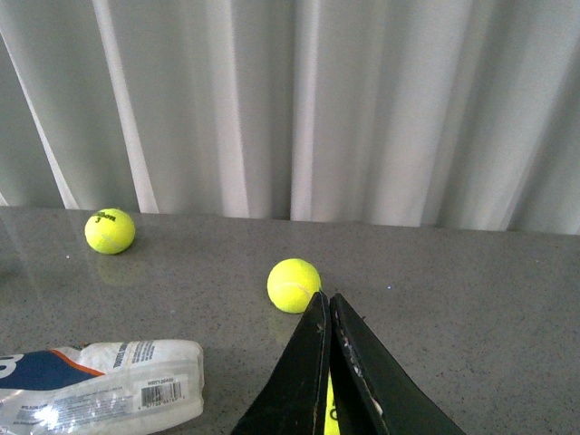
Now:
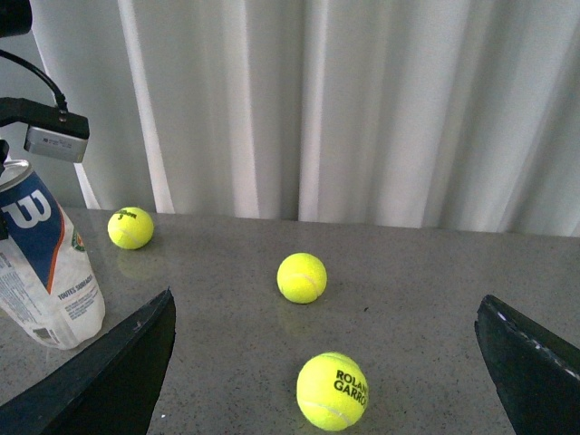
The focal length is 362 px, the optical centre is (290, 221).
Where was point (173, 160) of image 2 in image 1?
[156, 158]
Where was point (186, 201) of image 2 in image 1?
[171, 200]
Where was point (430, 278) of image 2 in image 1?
[430, 282]
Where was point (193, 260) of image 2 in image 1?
[178, 265]
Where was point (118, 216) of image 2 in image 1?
[95, 218]
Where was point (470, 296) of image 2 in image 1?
[474, 302]
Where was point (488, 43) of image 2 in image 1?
[492, 29]
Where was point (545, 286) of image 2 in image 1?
[551, 290]
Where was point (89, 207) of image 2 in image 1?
[67, 207]
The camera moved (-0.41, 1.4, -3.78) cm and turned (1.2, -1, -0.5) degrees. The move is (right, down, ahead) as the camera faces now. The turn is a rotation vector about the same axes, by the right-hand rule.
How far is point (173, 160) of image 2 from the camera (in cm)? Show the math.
Same point in image 1: (156, 158)
Lens distortion: small
With the camera's turn undone = (156, 158) rotated by (-1.2, 1, 0.5) degrees = (164, 165)
Disparity in x = 164 - 173 = -9 px, too small to triangulate
Estimated depth: about 64.9 cm
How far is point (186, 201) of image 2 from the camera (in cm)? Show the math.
Same point in image 1: (171, 200)
Lens distortion: small
With the camera's turn undone = (171, 200) rotated by (-1.2, 1, 0.5) degrees = (178, 207)
Disparity in x = 178 - 186 = -8 px, too small to triangulate
Estimated depth: about 70.5 cm
